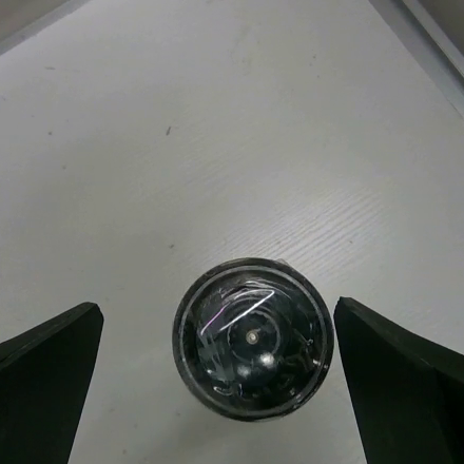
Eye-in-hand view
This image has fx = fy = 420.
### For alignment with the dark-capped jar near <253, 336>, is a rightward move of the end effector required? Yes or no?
Yes

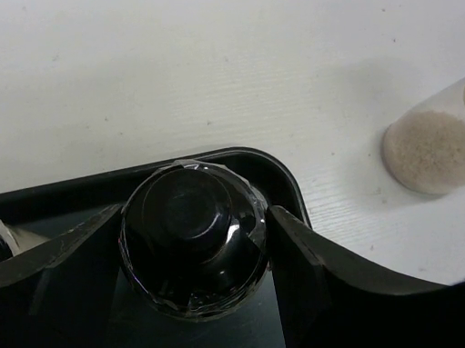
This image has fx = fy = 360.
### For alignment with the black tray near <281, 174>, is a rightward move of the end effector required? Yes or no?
Yes

